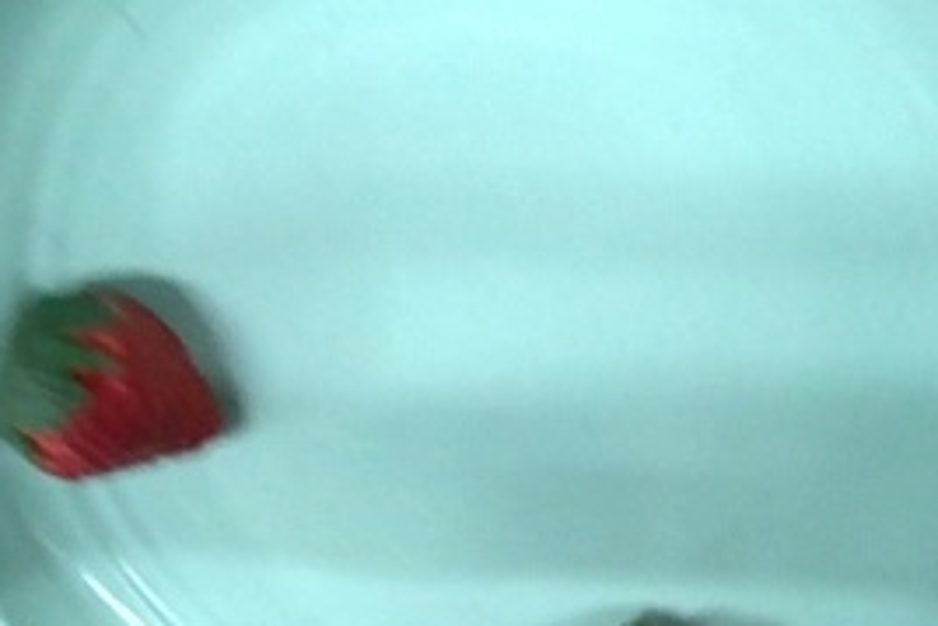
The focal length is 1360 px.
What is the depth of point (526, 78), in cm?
19.5
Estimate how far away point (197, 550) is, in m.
0.25
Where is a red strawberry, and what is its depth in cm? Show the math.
Pixel: (103, 389)
Edges: (3, 403), (189, 354)
Apparent span = sqrt((189 - 3)**2 + (403 - 354)**2) = 192 px
Real span ~ 3.1 cm
Distance from the camera = focal length * real span / apparent span = 1360 * 3.1 / 192 = 22.0 cm
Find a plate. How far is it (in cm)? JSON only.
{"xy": [656, 222], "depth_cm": 19.9}
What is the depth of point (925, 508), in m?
0.20
